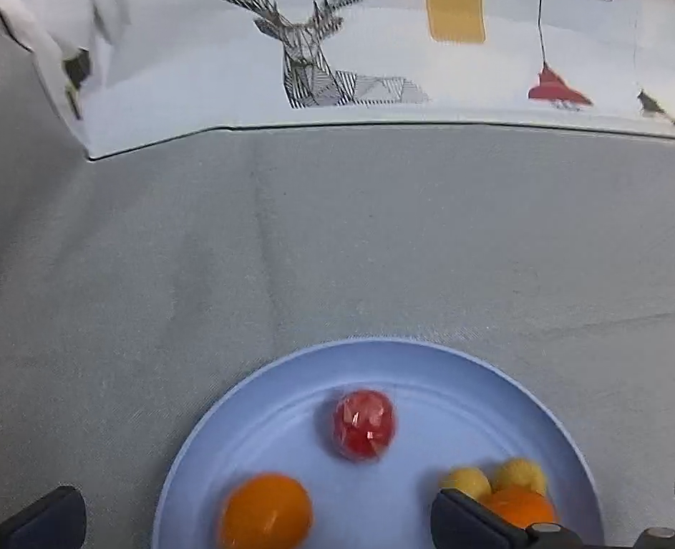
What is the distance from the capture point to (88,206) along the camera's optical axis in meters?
0.327

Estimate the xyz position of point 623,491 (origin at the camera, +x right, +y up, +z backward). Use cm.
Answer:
(15.7, -10.6, -23.7)

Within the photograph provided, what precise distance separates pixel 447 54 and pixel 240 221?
29.4 cm

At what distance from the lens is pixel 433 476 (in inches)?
9.01

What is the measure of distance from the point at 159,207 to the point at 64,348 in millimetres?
122

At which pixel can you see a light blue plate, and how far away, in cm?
(421, 366), 25.3 cm

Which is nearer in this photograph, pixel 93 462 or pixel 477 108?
pixel 93 462

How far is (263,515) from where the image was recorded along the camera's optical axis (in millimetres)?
186

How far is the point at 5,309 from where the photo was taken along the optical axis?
0.242 meters

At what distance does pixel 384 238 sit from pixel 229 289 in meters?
0.104

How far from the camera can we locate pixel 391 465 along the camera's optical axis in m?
0.231

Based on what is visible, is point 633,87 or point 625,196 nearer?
point 625,196

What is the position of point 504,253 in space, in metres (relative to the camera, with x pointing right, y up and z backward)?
(0.111, 0.016, -0.342)

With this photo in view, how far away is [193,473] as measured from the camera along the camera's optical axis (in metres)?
0.206

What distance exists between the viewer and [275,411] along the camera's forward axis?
0.773 feet

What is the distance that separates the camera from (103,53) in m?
0.404

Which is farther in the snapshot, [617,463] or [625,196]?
[625,196]

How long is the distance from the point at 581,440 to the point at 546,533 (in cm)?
19.1
